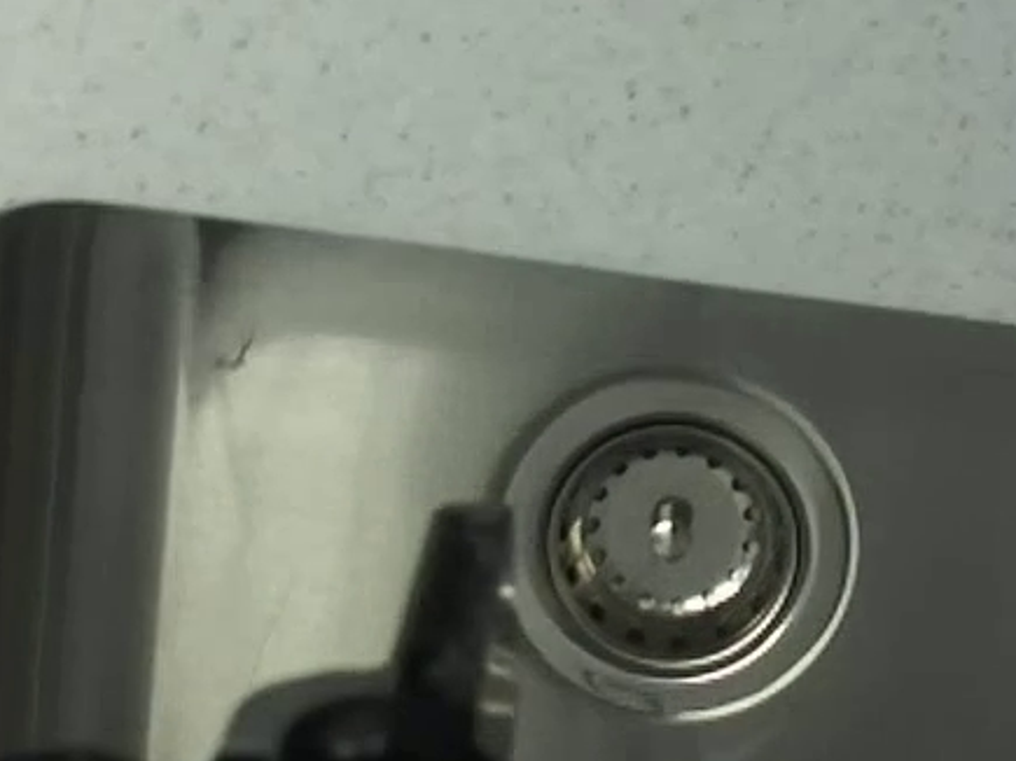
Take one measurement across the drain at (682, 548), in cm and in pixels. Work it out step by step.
Actual size ≈ 11.2 cm
Edges: (664, 380), (700, 714)
Apparent size = √((700 − 664)² + (714 − 380)²) = 336 px
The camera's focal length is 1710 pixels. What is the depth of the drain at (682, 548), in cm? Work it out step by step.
Depth = focal length × actual size / apparent size = 1710 × 11.2 / 336 = 57.0 cm
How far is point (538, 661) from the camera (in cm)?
56.9
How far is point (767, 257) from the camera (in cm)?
38.4
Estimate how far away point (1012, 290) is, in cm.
38.3
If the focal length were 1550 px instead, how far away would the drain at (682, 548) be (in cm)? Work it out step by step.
Depth = focal length × actual size / apparent size = 1550 × 11.2 / 336 = 51.7 cm
